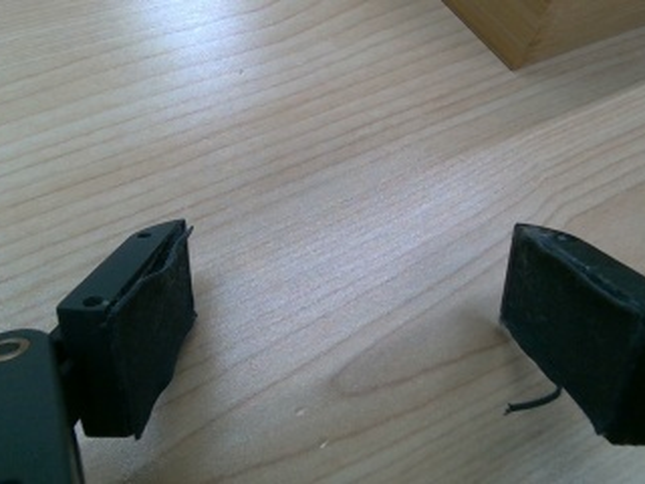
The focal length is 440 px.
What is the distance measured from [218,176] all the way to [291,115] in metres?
0.031

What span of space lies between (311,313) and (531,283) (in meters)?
0.049

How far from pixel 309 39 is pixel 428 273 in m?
0.092

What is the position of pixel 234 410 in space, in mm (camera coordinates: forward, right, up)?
(95, -19, -37)

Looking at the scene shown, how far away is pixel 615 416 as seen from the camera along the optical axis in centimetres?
6.6

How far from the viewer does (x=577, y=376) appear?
7.3 cm

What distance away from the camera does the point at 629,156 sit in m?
0.136

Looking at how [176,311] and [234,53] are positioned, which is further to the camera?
[234,53]

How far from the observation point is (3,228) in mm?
110

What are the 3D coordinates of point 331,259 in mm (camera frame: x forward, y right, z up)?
(113, 2, -4)

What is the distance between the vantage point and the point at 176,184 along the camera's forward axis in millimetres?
120

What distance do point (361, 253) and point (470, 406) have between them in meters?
0.044

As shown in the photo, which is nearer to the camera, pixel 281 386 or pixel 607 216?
pixel 281 386

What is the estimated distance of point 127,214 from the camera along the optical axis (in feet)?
0.378

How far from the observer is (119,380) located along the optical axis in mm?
62

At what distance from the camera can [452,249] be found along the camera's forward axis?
117mm

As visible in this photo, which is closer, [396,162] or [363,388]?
[363,388]

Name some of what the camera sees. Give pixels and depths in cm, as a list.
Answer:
- table (279, 150): 12.8 cm
